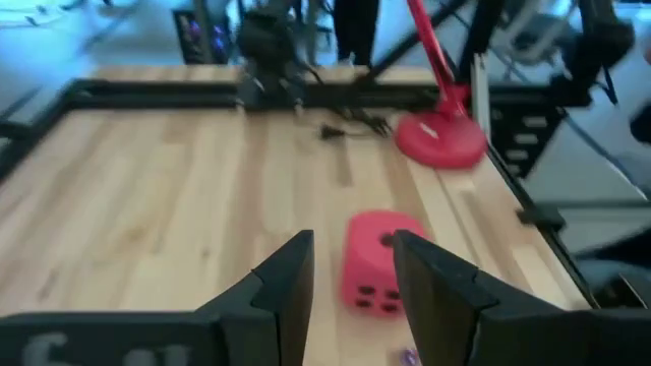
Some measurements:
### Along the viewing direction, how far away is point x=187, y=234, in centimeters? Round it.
40 centimeters or so.

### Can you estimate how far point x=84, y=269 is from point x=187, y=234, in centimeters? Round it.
Roughly 11 centimeters in a straight line.

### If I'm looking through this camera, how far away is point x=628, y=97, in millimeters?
Depth: 2601 millimeters.

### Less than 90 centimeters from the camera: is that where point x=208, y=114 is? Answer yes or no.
yes

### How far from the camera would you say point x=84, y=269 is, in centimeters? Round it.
Approximately 36 centimeters.

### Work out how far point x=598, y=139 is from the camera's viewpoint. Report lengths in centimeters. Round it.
That's 214 centimeters.

